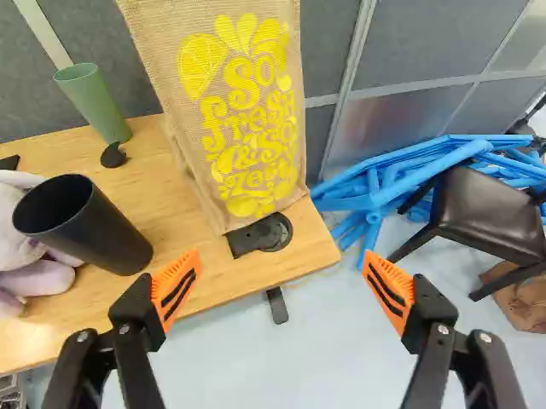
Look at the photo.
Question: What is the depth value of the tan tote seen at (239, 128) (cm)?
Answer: 26.9 cm

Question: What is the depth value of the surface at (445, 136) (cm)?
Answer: 132.6 cm

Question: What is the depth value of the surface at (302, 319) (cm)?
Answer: 95.6 cm

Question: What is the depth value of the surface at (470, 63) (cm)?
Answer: 101.7 cm

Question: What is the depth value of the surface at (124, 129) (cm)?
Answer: 53.5 cm

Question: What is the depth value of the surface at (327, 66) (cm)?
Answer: 73.5 cm

